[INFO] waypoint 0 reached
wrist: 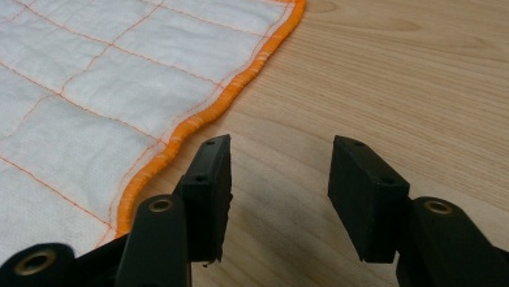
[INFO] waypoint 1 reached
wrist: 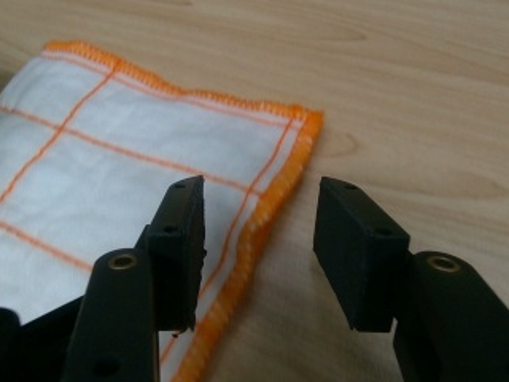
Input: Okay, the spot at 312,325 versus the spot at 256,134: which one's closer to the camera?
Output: the spot at 312,325
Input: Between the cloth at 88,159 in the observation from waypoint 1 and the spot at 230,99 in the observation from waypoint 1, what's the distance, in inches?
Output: 2.6 inches
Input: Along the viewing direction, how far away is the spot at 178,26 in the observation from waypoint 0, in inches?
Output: 7.3 inches
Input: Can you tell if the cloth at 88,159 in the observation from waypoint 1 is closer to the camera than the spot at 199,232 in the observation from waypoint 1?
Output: no
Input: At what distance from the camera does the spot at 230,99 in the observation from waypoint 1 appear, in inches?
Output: 6.0 inches
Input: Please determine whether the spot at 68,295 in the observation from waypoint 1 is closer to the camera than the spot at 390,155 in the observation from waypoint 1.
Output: yes
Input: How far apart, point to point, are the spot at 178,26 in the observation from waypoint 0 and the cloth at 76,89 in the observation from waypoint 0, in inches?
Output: 2.9 inches
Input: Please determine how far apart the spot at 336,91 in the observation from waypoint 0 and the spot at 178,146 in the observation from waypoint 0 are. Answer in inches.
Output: 3.3 inches
